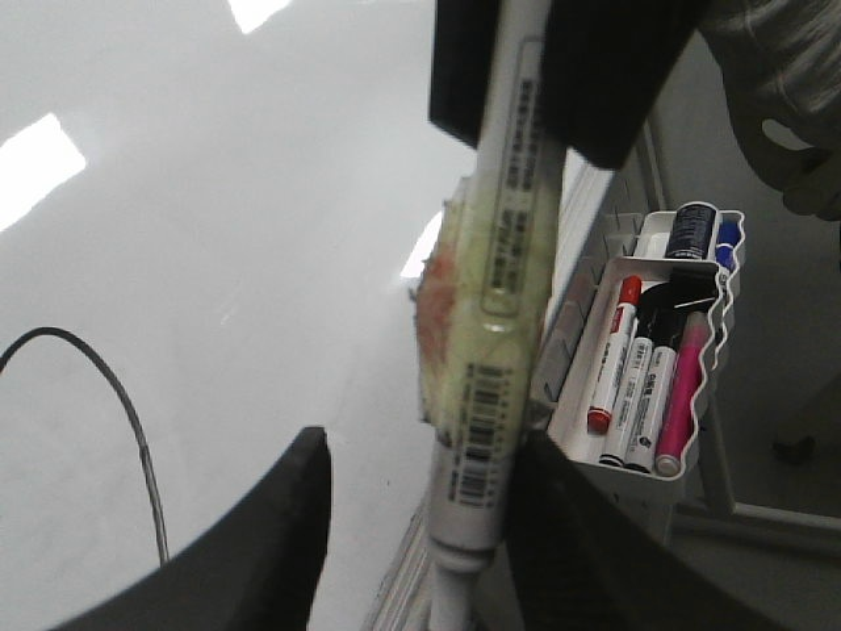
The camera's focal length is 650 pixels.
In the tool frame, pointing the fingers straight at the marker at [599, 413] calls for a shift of 12.1 cm right and 15.4 cm down.
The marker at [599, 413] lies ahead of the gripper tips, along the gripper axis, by 27.2 cm.
